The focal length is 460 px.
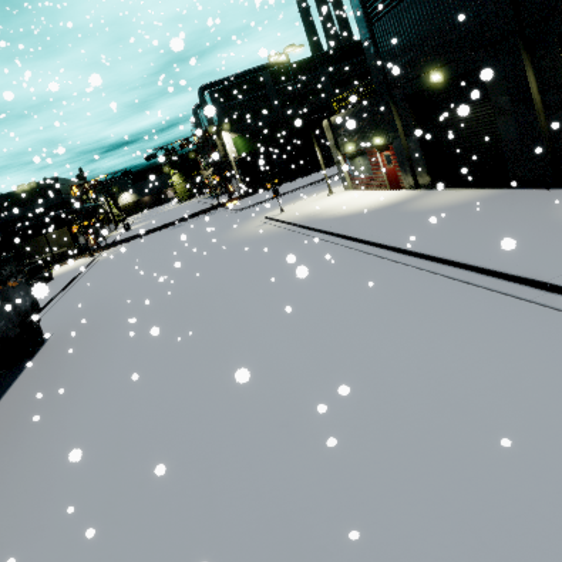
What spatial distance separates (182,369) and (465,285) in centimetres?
691

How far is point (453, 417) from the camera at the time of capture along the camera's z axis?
22.2 ft

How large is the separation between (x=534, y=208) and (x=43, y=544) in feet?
46.1

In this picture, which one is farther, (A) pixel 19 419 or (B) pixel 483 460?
(A) pixel 19 419

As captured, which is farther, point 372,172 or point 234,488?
point 372,172

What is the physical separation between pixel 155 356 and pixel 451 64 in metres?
14.7

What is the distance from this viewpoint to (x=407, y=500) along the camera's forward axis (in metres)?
5.68

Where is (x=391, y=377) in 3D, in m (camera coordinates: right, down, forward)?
(1.82, 1.58, 8.16)

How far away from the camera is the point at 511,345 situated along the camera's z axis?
26.3ft

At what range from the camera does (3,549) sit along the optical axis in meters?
6.90

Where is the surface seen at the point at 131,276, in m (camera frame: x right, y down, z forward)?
(-9.48, -0.35, 27.86)

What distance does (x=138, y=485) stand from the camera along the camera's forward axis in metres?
7.40

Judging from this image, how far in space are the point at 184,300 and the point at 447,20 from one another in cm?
1412

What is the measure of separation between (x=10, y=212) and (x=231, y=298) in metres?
53.3

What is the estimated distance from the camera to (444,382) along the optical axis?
300 inches

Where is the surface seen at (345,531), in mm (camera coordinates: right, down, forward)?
(667, 2747, 5502)

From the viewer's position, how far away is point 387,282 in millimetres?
12570

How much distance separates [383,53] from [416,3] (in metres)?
3.40

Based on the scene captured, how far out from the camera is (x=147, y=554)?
601cm

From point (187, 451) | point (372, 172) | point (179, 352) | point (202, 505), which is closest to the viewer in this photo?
point (202, 505)

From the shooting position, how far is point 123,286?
25417 millimetres

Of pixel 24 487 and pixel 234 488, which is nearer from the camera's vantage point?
pixel 234 488

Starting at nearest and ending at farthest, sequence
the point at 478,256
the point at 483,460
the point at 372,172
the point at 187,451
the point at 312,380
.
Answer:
the point at 483,460, the point at 187,451, the point at 312,380, the point at 478,256, the point at 372,172
